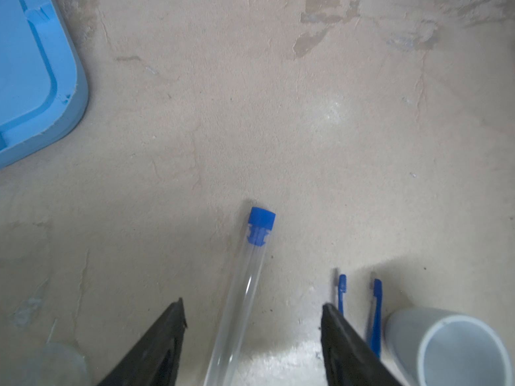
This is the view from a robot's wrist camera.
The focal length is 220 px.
(1) If the blue toothbrush at 375,318 were knocked directly away from the white mortar at 454,356, would it slide toward the left or right edge of the picture?
Solution: left
(2) If you tore the picture into two strips with a vertical tear separating the blue toothbrush at 375,318 from the white mortar at 454,356, which strip would the white mortar at 454,356 be on, the right or left strip?
Solution: right
